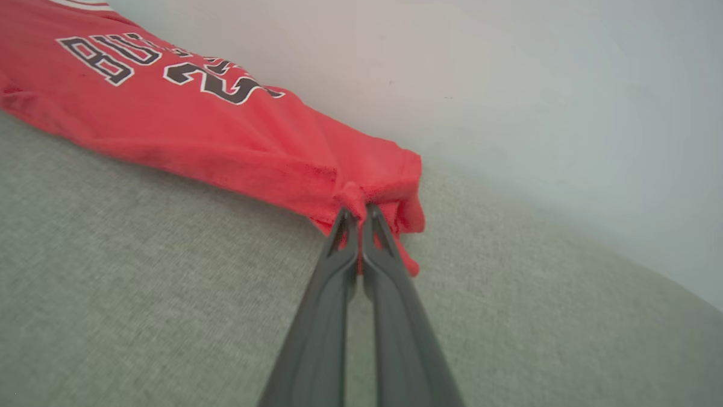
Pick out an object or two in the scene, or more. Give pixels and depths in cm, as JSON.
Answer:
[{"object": "garment", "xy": [182, 120], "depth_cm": 15.7}]

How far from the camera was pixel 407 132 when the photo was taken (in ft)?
1.323

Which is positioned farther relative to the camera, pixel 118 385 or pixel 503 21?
pixel 503 21

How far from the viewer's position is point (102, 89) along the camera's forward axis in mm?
165

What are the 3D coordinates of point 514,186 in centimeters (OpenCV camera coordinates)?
(21.0, -2.3, 40.7)

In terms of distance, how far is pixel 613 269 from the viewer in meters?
0.233

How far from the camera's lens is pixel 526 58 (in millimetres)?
296

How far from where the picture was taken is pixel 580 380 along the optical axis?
16.1cm

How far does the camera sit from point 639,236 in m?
0.394

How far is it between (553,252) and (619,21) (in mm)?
216

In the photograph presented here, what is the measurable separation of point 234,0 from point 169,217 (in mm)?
335

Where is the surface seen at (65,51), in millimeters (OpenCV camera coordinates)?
(-190, -97, 174)

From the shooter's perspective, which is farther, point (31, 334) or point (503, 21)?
point (503, 21)

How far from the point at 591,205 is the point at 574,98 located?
0.160m

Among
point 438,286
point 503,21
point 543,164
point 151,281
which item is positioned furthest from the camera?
point 543,164

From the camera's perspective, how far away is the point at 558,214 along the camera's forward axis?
0.413m

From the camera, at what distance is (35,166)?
144 millimetres

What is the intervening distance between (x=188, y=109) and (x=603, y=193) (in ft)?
1.494
